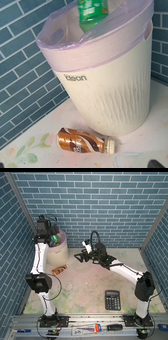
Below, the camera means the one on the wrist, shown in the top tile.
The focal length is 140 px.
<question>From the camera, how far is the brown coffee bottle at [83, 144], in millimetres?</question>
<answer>approx. 394 mm</answer>
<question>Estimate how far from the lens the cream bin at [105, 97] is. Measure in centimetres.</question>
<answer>approx. 31.5 cm</answer>
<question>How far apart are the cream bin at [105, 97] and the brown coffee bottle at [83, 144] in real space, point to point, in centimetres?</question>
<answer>approx. 15.4 cm</answer>
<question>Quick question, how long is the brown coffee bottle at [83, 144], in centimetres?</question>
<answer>approx. 16.4 cm</answer>
